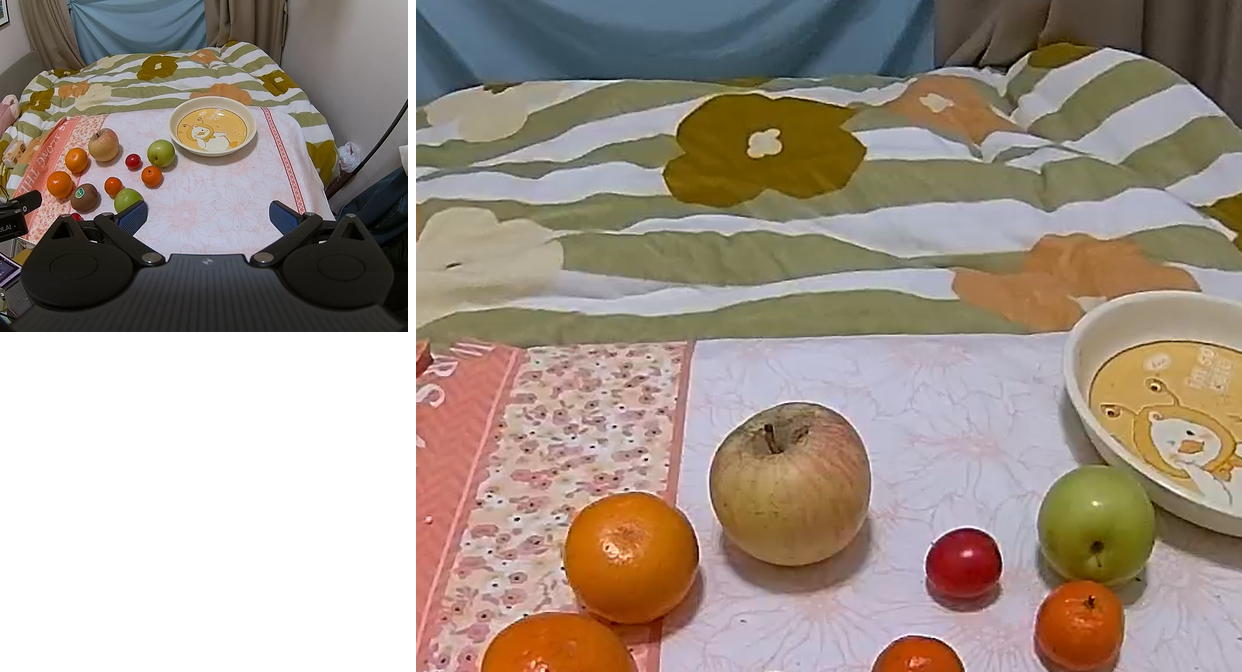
The camera depth at the spot at pixel (1042,554) is 38 cm.
Measured from the camera, the spot at pixel (791,351) is 54 cm away.
Along the optical axis, the spot at pixel (955,35) lies beyond the spot at pixel (738,320) by 62 cm.
How much farther the spot at pixel (518,66) is than the spot at pixel (744,358) from the camera: 105 cm.
The spot at pixel (836,129) appears at a camera distance of 112 cm.
The spot at pixel (744,358) and the spot at pixel (518,66) sit about 130 cm from each other.
